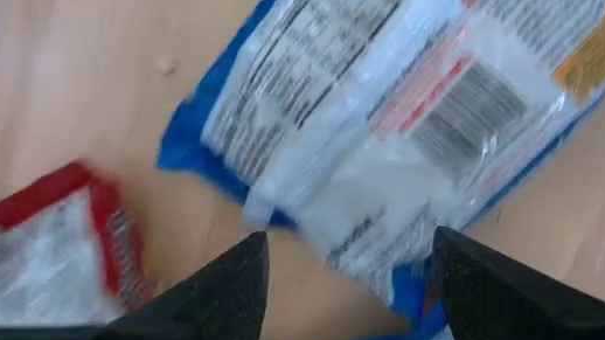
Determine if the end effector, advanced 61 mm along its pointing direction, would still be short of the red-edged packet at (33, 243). No.
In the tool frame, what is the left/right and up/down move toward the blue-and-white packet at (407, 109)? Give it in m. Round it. Right by 0.02 m; up by 0.04 m.
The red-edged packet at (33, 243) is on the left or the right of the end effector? Left.
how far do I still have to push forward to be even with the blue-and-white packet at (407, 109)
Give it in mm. About 22 mm.
